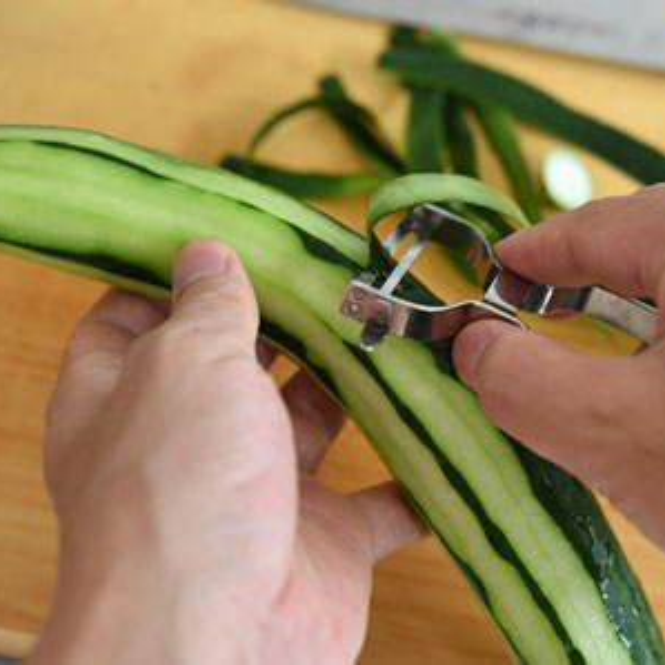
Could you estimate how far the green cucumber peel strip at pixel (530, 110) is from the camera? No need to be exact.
642 millimeters
